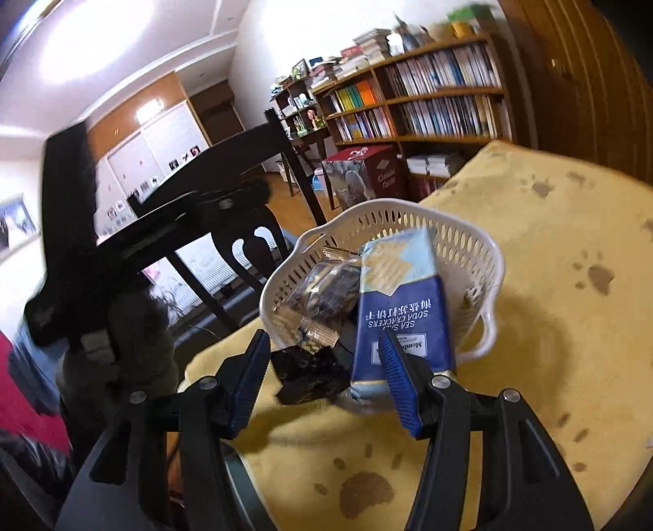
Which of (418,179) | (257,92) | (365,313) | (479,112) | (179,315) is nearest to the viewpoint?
(365,313)

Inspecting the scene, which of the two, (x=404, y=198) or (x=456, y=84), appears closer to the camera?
(x=456, y=84)

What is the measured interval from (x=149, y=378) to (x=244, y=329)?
6.14 inches

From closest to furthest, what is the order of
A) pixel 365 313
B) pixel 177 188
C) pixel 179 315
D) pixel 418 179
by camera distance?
1. pixel 365 313
2. pixel 177 188
3. pixel 179 315
4. pixel 418 179

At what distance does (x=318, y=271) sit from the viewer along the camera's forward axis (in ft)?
0.68

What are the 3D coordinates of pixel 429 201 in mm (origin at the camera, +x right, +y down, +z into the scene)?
(155, -98, 336)

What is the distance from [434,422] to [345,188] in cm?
188.2

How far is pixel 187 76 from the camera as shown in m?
2.96

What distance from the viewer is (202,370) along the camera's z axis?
0.805 ft

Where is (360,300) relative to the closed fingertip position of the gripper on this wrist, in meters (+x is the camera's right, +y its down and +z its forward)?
(0.021, -0.017, 0.025)

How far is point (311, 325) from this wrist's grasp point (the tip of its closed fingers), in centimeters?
5.7

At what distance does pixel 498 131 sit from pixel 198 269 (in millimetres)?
1867

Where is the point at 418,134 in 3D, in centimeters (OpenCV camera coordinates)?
(59.4, -84.1, 133.5)

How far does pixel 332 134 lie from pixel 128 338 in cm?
232.0

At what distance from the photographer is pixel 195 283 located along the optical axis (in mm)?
539

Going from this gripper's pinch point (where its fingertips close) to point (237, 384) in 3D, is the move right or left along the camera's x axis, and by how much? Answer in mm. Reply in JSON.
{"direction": "left", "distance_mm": 31}

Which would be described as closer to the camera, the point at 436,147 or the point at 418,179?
the point at 436,147

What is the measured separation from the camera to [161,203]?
47.3 cm

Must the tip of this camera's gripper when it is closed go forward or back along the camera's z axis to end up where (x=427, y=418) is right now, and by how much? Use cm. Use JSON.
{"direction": "back", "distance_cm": 6.6}

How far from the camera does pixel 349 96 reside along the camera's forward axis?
63.89 inches

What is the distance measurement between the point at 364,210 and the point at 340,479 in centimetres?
24.5

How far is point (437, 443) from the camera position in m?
0.05

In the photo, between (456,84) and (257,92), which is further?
(257,92)

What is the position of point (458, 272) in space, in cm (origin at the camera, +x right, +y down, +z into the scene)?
(11.4, 0.3, 19.2)

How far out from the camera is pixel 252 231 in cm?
57.5

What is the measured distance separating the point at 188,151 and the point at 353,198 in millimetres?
2956

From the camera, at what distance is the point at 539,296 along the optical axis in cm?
17.1
